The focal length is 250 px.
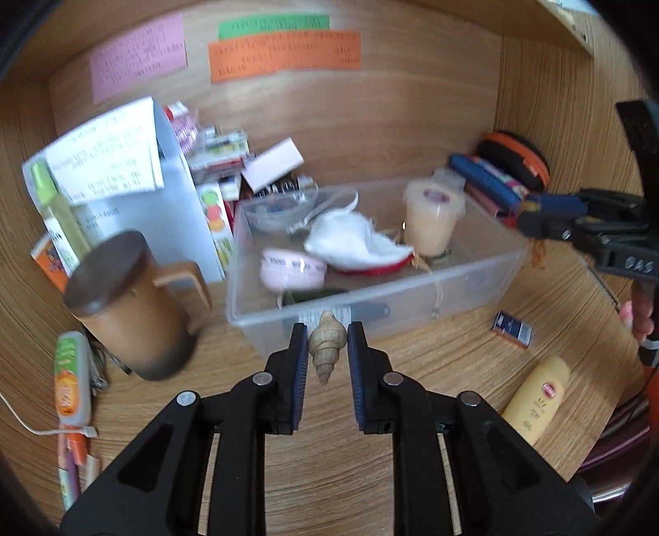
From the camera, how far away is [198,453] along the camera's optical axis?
5.0cm

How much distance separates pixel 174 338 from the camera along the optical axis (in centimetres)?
17.8

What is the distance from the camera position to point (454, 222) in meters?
0.234

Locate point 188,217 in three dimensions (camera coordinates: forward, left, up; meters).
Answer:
(0.227, 0.145, 0.051)

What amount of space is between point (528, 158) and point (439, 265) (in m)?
0.276

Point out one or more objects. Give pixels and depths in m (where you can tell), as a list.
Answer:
- wooden desk (433,370): 0.192 m
- small beige spiral seashell (326,350): 0.110 m
- pink round case (293,268): 0.209 m
- yellow bottle (538,401)
- handle (184,271): 0.165 m
- clear plastic storage bin (371,314)

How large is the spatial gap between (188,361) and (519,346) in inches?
12.84

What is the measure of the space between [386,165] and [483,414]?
0.416m

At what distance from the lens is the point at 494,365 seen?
0.611ft

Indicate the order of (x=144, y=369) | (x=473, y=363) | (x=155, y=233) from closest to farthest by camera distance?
(x=144, y=369), (x=473, y=363), (x=155, y=233)

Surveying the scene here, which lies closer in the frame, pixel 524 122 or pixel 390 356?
pixel 390 356

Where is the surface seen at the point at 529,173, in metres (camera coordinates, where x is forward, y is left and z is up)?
(0.307, -0.337, 0.157)

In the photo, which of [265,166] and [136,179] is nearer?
[136,179]

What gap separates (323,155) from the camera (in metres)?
0.360

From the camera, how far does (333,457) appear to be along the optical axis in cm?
14.6

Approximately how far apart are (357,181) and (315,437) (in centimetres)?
37.2

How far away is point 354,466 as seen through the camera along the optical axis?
0.139 metres

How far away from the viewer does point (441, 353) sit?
20.4cm
